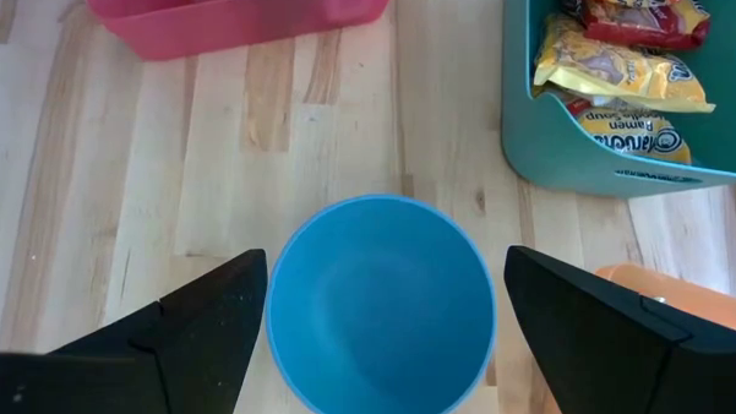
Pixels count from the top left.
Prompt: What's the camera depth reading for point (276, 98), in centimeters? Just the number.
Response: 35.9

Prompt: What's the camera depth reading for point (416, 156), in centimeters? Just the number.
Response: 36.3

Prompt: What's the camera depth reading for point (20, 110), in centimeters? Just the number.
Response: 32.7

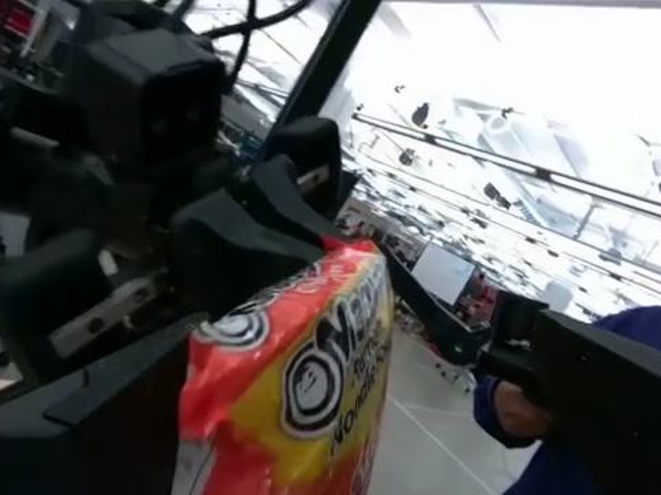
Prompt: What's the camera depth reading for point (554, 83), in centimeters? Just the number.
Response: 409.1

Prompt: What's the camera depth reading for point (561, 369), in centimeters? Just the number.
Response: 9.4

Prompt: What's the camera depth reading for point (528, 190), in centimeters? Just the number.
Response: 490.9

